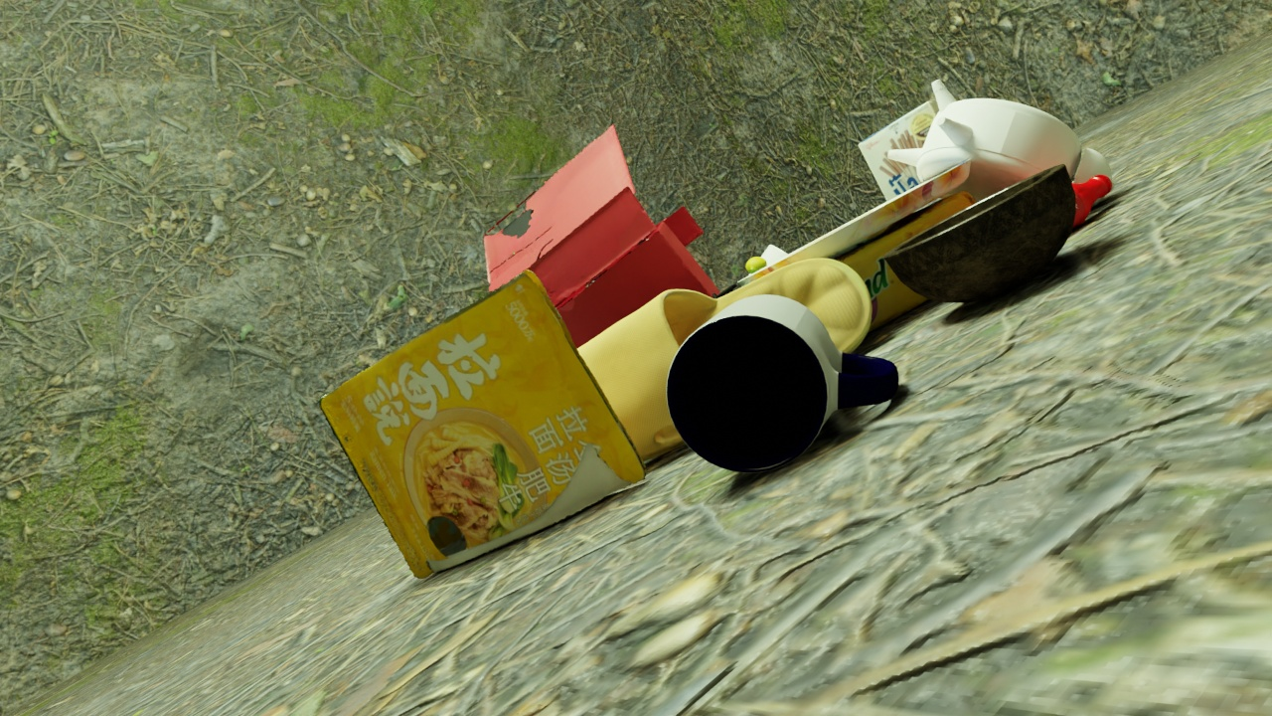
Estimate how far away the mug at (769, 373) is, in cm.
48.0
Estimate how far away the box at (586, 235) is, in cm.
98.8
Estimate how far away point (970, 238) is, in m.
0.561
